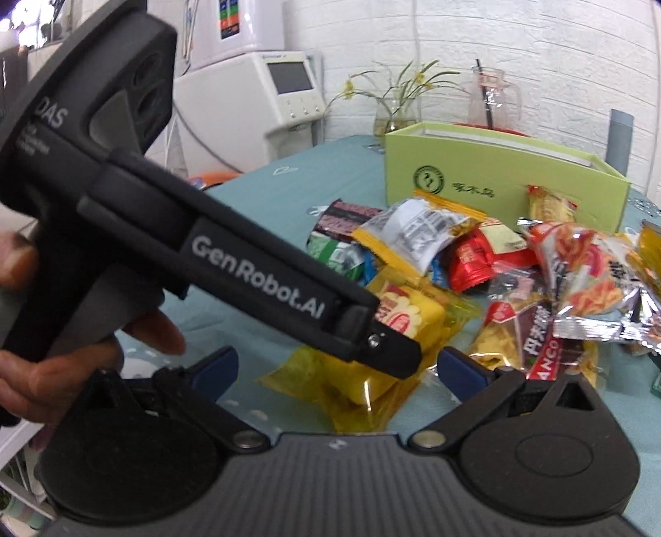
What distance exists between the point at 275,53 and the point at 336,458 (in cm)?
87.6

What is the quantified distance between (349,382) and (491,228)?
0.578ft

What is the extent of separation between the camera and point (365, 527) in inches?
1.36

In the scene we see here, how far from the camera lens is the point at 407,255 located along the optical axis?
0.672 feet

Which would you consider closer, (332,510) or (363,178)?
(332,510)

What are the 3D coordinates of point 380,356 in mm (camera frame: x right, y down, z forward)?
(14, 29, 108)

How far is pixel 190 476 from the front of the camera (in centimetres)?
4.1

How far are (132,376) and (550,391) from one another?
23.2 cm

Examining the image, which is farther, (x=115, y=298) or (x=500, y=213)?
(x=500, y=213)

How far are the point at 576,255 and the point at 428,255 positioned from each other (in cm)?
9.7

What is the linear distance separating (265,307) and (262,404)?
4.42 inches

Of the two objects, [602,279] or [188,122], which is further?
[188,122]

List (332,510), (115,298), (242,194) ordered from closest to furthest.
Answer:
(332,510) < (115,298) < (242,194)

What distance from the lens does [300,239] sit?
314 millimetres

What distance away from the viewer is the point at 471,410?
0.217 ft

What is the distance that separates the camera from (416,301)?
6.43 inches

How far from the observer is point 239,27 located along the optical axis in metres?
0.59

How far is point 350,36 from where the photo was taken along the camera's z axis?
2.237 feet

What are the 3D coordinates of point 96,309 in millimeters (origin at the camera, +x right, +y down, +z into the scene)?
(-93, 13, 89)

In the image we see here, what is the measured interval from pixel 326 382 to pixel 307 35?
0.98 metres

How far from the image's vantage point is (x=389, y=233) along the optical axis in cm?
21.6

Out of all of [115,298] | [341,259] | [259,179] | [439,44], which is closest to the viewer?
[115,298]

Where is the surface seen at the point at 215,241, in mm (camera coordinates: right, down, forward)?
(-28, -7, 64)
